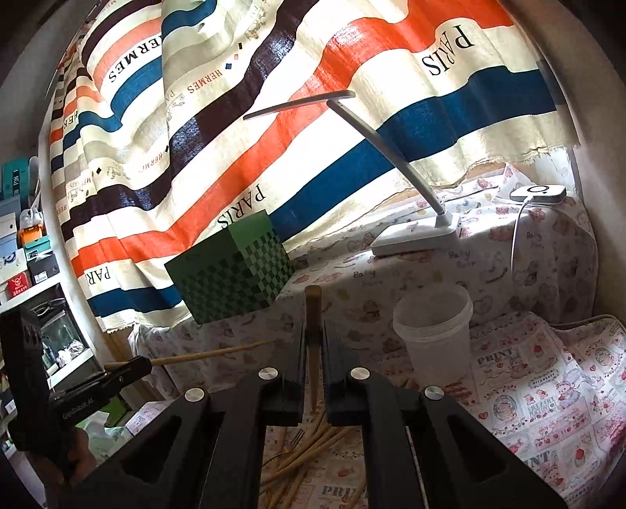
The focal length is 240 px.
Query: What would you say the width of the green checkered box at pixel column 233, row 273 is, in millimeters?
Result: 129mm
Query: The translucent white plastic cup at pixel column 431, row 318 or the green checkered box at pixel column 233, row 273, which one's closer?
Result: The translucent white plastic cup
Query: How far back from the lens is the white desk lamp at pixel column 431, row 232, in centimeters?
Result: 28.1cm
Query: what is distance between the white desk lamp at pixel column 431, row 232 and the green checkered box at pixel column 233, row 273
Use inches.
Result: 11.0in
